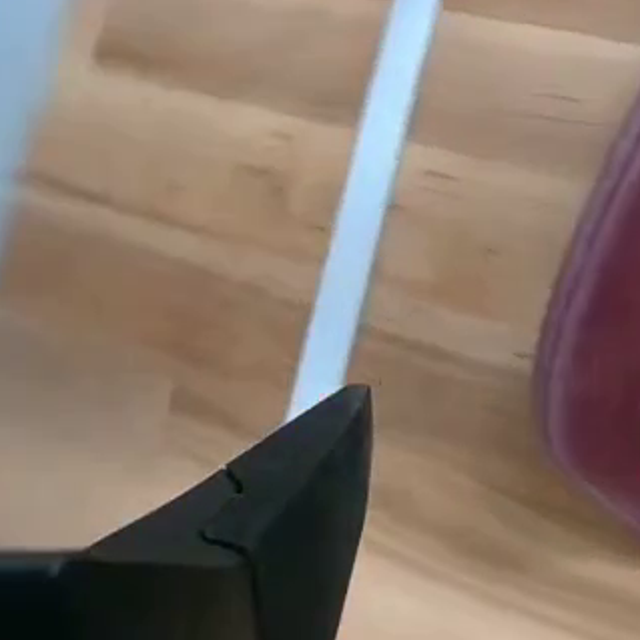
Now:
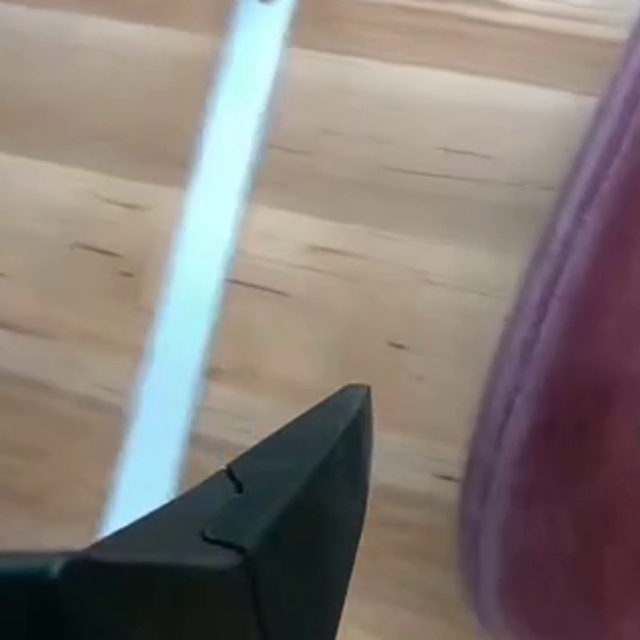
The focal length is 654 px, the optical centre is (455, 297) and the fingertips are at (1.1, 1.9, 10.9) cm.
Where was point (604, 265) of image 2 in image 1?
out of view
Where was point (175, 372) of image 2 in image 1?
[346, 276]
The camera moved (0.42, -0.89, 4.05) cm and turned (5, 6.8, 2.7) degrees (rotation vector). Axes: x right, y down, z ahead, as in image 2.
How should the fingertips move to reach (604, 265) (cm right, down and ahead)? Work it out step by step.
Match in image 1: out of view, so can't triangulate
Depth ~ 13.8 cm
Right of the camera = (x - centre x) * depth / focal length = (604 - 455) * 13.8 / 654 = 3.1 cm
Down from the camera = (y - centre y) * depth / focal length = (265 - 297) * 13.8 / 654 = -0.7 cm
Offset = (right, down, depth) - fingertips = (3.1, -0.7, 13.8) - (1.1, 1.9, 10.9) = (2.0, -2.6, 2.9) cm
Between the fingers? no
